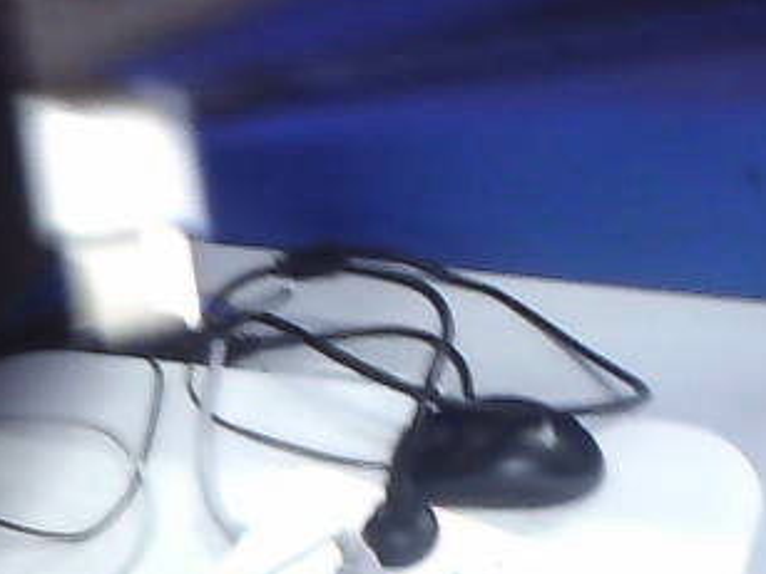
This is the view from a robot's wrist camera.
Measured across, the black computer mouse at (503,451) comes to 5.6 centimeters.
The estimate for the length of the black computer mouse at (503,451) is 10.4 centimeters.
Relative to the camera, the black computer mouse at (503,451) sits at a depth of 56.8 centimeters.
